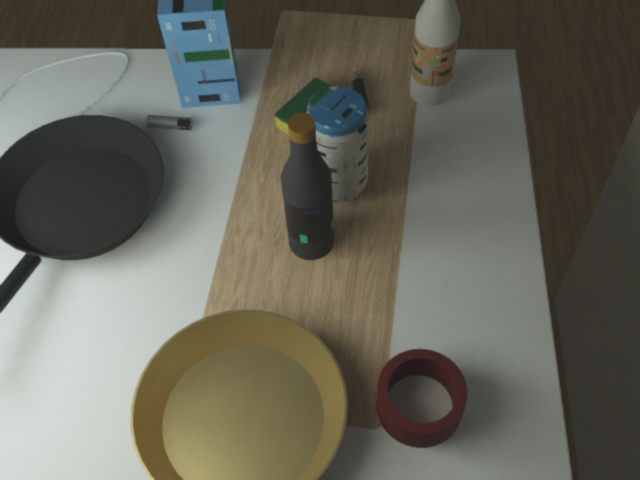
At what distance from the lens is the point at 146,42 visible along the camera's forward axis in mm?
2433

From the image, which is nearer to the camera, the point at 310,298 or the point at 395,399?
the point at 395,399

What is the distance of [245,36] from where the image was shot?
243.1cm

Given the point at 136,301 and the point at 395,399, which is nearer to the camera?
the point at 395,399

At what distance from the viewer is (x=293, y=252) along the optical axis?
1.023 m

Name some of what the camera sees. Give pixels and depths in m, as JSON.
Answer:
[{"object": "jar", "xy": [342, 138], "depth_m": 0.956}, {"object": "box", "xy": [200, 51], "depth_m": 1.084}]

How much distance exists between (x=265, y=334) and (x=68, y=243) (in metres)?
0.308

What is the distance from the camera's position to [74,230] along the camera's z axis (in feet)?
3.458

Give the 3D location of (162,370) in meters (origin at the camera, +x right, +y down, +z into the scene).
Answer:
(-0.183, 0.151, 0.910)

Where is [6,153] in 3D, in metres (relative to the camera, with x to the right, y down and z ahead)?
(-0.432, -0.119, 1.080)

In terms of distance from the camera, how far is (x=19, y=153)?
1093 millimetres

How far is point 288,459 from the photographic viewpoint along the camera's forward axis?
87.1 cm

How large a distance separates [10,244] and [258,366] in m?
0.356

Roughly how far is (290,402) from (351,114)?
35.1 centimetres

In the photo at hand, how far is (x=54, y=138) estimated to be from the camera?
3.660 feet

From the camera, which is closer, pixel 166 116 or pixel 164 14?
pixel 164 14

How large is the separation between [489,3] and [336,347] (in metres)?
1.832

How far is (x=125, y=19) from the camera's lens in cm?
249.5
